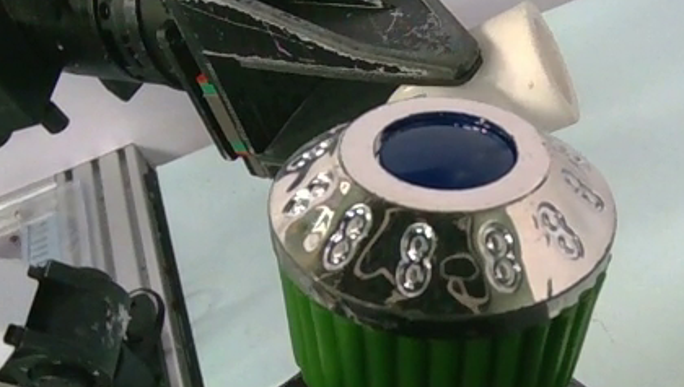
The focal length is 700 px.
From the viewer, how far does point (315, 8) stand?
0.652 ft

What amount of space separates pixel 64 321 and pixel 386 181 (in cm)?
45.6

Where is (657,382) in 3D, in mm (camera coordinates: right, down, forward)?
(229, 138, 477)

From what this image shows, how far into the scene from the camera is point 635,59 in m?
0.693

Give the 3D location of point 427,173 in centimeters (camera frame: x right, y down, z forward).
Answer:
(1.0, -0.2, 8.0)

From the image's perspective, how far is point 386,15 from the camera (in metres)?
0.188

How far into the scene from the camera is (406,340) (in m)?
0.070

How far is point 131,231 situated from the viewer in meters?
0.715

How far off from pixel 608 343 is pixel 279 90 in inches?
15.38

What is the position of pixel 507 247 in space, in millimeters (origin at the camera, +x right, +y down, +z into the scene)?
(17, 6, 70)

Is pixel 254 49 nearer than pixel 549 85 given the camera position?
No

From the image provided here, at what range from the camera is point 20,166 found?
78.1cm

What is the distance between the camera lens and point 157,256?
2.253ft

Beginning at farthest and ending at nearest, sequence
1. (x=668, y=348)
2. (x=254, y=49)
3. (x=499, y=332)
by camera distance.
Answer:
(x=668, y=348) → (x=254, y=49) → (x=499, y=332)

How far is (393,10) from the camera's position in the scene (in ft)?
0.620

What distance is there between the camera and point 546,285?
6.9cm

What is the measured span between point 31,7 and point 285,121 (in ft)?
0.356

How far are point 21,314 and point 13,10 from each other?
257 mm

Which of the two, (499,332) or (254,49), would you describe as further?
(254,49)

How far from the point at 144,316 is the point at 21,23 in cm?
38.3

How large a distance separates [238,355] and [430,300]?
0.548 m

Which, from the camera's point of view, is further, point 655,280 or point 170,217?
point 170,217

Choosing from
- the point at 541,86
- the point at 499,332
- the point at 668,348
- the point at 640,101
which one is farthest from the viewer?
the point at 640,101
